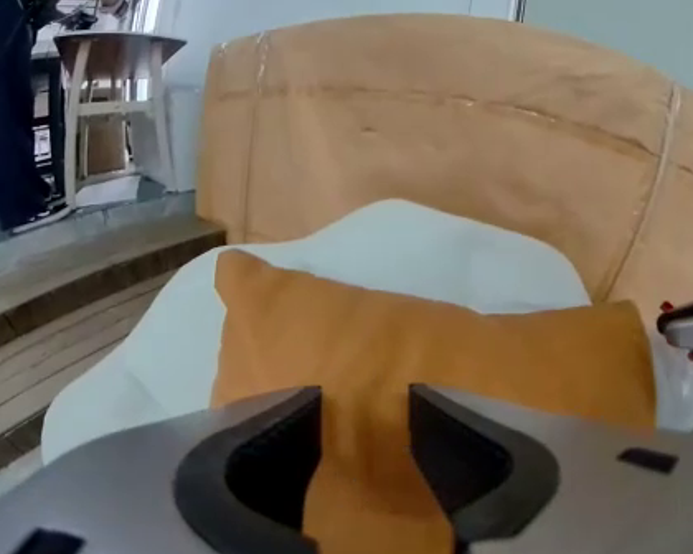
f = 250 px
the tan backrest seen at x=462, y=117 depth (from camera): 495 millimeters.
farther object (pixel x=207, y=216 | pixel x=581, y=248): Pixel x=207, y=216.
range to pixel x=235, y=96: 813 millimeters.
